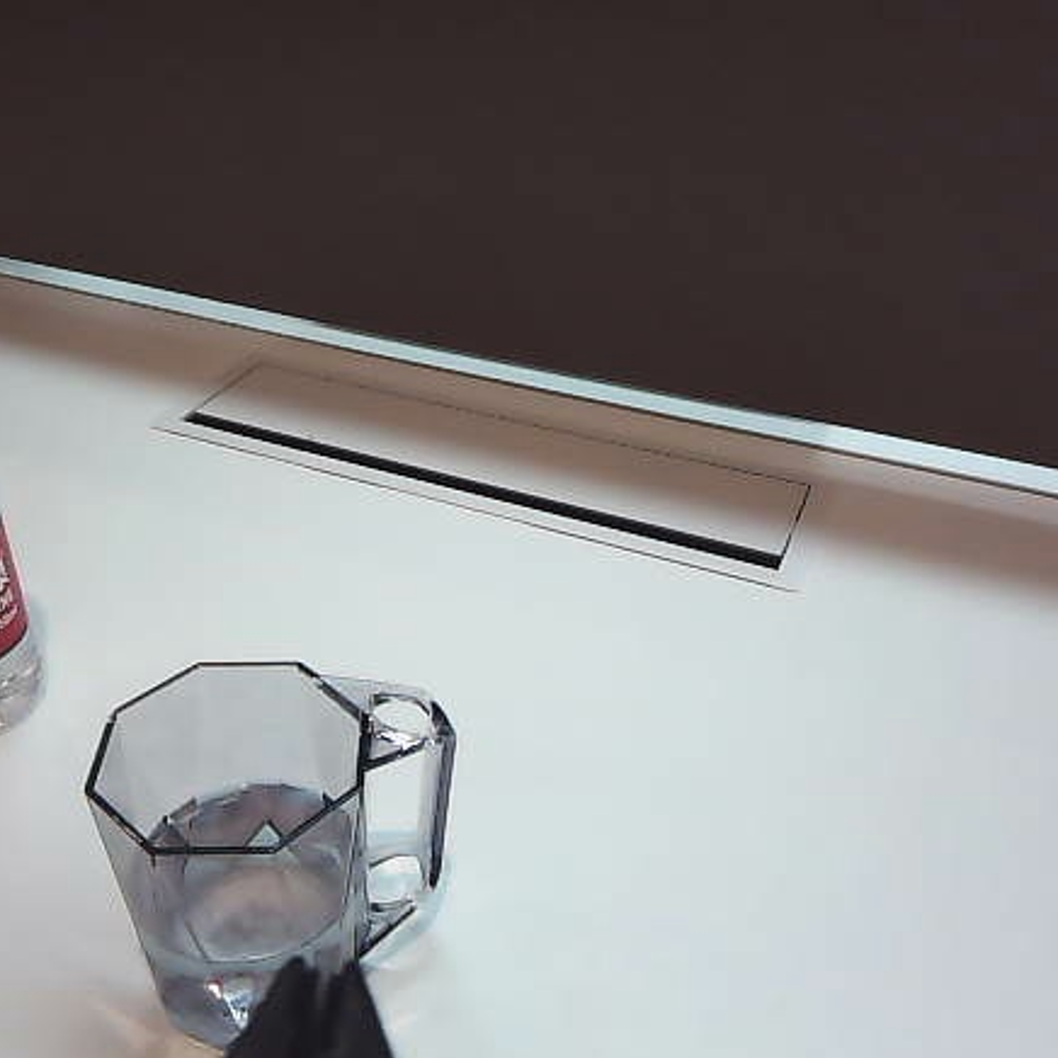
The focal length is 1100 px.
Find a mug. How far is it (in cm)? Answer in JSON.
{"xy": [253, 850], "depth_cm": 28.9}
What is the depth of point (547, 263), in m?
0.68
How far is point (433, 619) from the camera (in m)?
0.54
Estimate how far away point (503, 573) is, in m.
0.57
